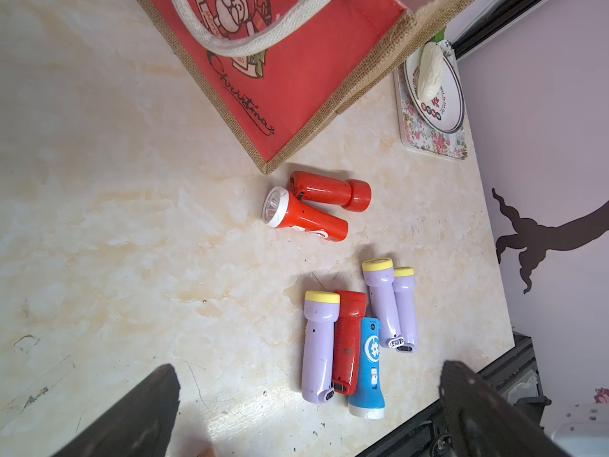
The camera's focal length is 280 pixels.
I need to know whether the red flashlight at (310, 187) is less than 14 inches from the hand's fingertips. Yes.
From the wrist camera, does the outermost lilac plastic flashlight at (321, 303) show up left or right of the gripper? Right.
How far forward must the end effector still travel before its fingertips draw even with the outermost lilac plastic flashlight at (321, 303), in inches? Roughly is fine. Write numbers in words. Eight inches.
